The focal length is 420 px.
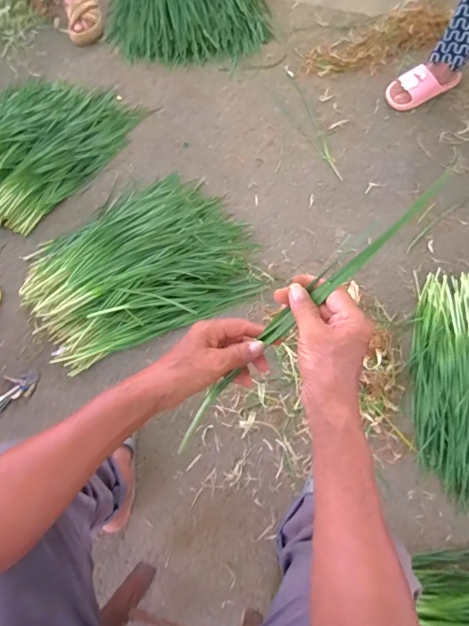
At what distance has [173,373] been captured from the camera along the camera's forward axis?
41.7 cm

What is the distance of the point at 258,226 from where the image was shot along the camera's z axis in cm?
107.9

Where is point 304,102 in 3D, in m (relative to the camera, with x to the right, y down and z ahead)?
(0.198, -0.599, 1.205)

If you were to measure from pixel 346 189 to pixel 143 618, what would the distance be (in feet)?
3.296

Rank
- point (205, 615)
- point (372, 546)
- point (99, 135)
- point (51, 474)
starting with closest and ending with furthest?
point (372, 546) → point (51, 474) → point (205, 615) → point (99, 135)

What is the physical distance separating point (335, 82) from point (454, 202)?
0.489m

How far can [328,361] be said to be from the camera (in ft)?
1.242

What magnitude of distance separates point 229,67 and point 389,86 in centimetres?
45.7

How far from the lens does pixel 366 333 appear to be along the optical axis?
39.4 centimetres

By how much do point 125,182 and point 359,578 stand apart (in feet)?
3.371

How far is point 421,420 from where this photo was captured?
90.3 cm

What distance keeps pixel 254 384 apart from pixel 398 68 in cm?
100.4

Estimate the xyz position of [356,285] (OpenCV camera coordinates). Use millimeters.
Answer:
(290, -64, 1009)

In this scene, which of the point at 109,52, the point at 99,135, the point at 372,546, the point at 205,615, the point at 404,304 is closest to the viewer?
the point at 372,546

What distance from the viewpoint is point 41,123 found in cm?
111.1

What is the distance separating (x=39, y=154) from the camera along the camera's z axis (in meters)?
1.078

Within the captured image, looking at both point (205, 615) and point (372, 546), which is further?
point (205, 615)

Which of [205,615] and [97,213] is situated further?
[97,213]

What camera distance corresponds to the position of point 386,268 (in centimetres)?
103.5

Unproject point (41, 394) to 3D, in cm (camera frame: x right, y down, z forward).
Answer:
(-42.5, 17.9, 93.4)

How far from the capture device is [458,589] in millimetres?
781

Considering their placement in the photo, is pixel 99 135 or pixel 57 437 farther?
pixel 99 135

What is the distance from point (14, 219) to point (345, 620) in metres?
1.084
